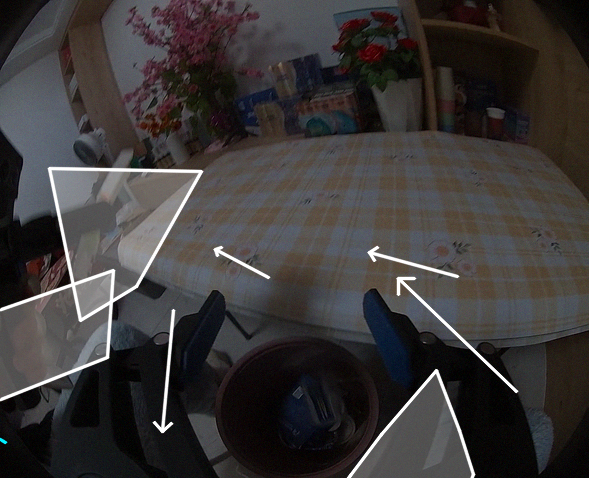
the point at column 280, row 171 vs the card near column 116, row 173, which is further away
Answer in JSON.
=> {"estimate": "point at column 280, row 171"}
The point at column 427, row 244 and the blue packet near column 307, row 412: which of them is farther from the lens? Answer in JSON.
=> {"estimate": "blue packet near column 307, row 412"}
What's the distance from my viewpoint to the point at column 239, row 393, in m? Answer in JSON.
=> {"estimate_m": 0.333}
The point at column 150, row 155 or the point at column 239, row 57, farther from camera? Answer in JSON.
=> {"estimate": "point at column 150, row 155"}
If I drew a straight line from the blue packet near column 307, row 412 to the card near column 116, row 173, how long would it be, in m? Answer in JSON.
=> {"estimate_m": 0.535}
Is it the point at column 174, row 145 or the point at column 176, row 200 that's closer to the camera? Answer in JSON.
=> {"estimate": "point at column 176, row 200"}
